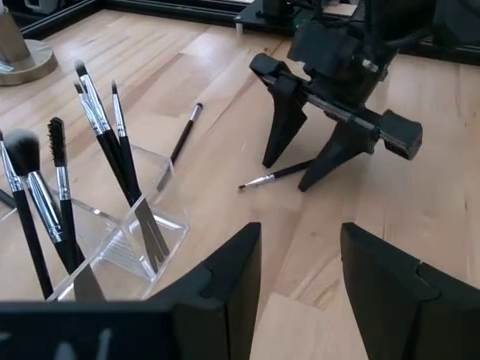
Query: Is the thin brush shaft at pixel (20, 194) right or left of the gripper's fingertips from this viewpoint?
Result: Left.
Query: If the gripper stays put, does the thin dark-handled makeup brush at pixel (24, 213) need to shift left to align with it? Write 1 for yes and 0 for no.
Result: 0
